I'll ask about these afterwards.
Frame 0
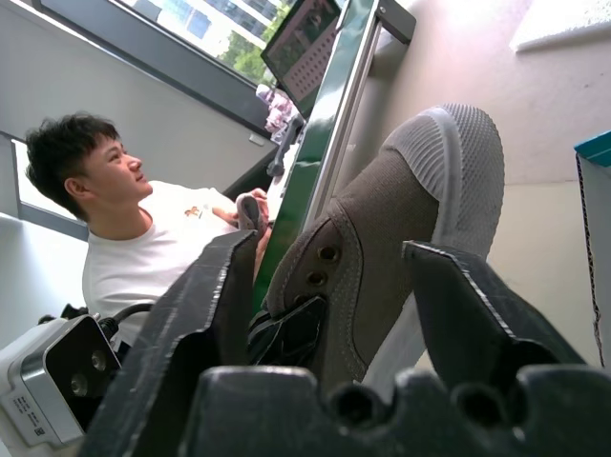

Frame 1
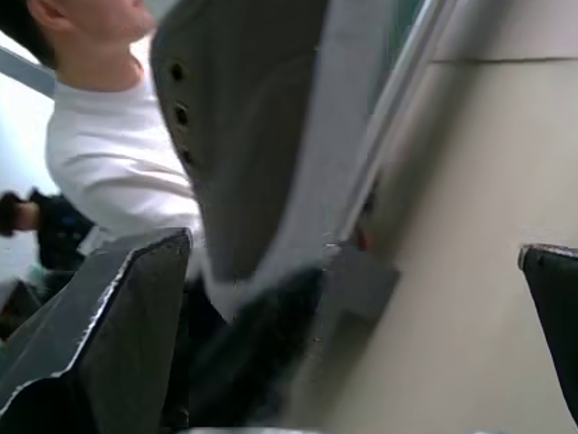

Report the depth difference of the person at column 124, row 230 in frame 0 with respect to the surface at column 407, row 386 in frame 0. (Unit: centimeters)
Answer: 83.6 centimeters
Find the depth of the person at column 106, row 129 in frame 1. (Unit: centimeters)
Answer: 93.1 centimeters
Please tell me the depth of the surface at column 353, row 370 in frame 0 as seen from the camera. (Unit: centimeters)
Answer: 16.5 centimeters
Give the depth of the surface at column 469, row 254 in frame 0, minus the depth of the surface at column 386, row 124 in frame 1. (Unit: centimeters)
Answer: -25.3 centimeters
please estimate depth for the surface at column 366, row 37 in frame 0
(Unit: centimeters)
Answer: 41.1 centimeters
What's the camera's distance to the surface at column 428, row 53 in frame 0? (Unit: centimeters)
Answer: 45.7 centimeters
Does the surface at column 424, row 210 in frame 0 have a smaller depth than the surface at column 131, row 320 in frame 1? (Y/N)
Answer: N
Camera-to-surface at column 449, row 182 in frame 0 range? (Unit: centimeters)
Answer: 13.5 centimeters
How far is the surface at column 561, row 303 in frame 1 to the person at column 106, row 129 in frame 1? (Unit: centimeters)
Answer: 92.5 centimeters
